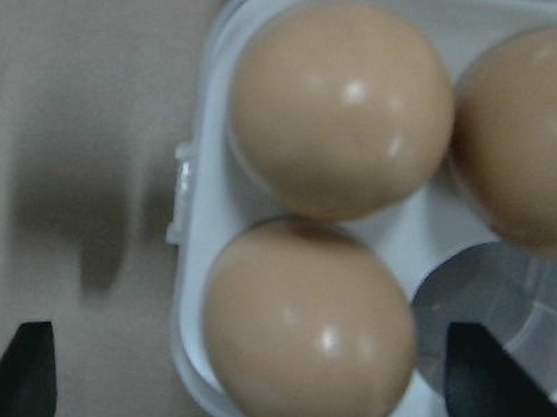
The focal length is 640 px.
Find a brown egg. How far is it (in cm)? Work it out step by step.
Pixel: (310, 332)
Opposite edges: (225, 250), (388, 413)
Size in pixels = √((388 − 225)² + (413 − 250)²) = 231 px
Physical size ≈ 4.1 cm
Depth = focal length × physical size / size in pixels = 640 × 4.1 / 231 = 11.4 cm
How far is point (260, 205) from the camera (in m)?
0.130
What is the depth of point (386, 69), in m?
0.101
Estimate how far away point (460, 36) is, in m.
0.124
